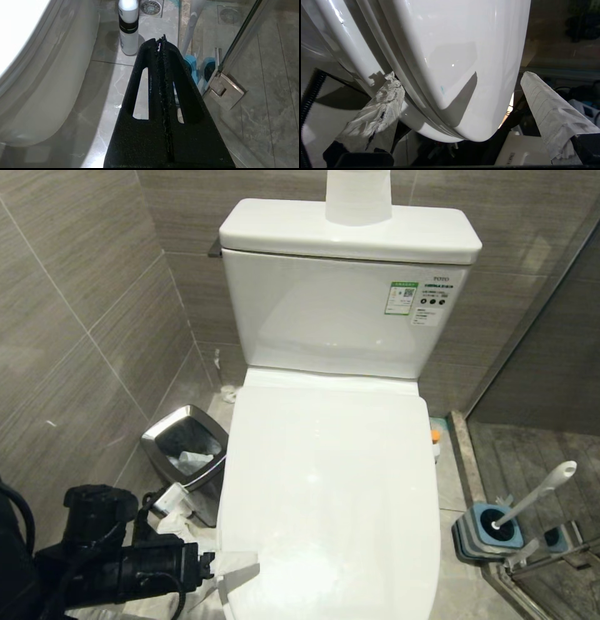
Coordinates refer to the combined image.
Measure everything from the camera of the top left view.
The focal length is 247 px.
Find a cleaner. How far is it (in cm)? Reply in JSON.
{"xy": [129, 21], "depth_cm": 74.7}
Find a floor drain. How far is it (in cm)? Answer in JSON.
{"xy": [151, 6], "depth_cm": 103.1}
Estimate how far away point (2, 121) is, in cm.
42.4
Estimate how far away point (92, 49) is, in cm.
90.2
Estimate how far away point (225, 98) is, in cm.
49.0
